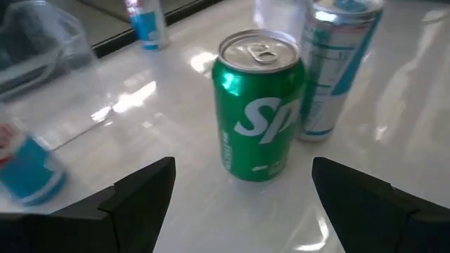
To line the gripper up with the green can at x=259, y=105, it should move 10 millimeters to the right and 20 millimeters up.
Moving straight along its axis, the tool tip reaches the level of the green can at x=259, y=105 after 43 millimeters.
